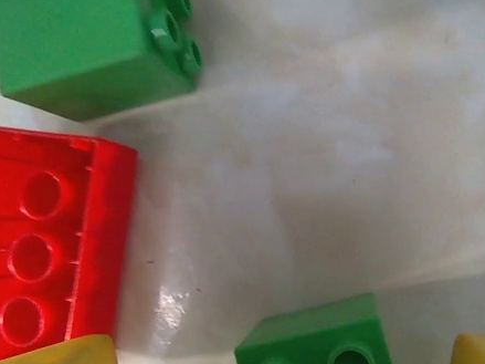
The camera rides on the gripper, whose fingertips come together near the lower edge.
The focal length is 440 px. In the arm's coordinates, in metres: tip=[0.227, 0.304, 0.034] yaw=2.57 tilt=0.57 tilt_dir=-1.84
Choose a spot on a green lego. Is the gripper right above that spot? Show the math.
Green lego: at (91, 43)
Going straight down, the gripper lands at: (284, 357)
Error right in the picture ≈ -0.042 m
Error up in the picture ≈ 0.069 m
Picture right, in the arm's axes = (cos(yaw), sin(yaw)) = (cos(2.57), sin(2.57)) = (-0.841, 0.541)
Picture up, in the arm's axes = (-sin(yaw), cos(yaw)) = (-0.541, -0.841)
Move = error right × picture right + error up × picture up = -0.042 × (-0.841, 0.541) + 0.069 × (-0.541, -0.841) = (-0.002, -0.081) m
Target = tip + move = (0.227, 0.304) + (-0.002, -0.081) = (0.225, 0.223) m
Length of the move = √((-0.002)² + (-0.081)²) = 0.081 m
Lined up (within 0.02 m)? 0.081 ≥ 0.02, so no
